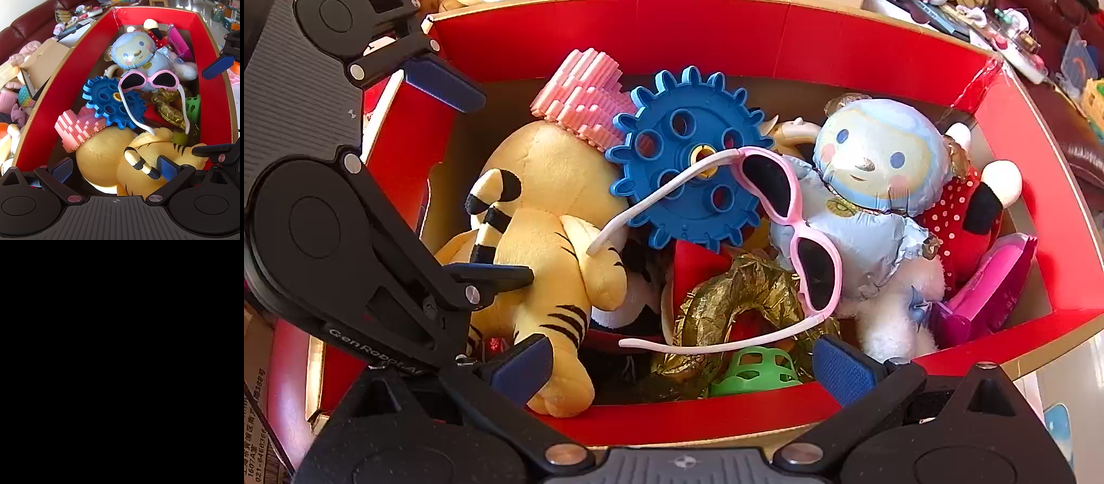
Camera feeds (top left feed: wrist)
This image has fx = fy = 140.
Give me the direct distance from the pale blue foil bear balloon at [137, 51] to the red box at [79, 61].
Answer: 11.4 cm
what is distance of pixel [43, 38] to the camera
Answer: 98.4 cm
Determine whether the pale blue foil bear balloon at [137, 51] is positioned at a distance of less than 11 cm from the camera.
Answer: No
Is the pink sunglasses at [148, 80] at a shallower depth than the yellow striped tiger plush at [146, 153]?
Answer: No
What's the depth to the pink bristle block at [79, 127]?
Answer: 18.6 cm
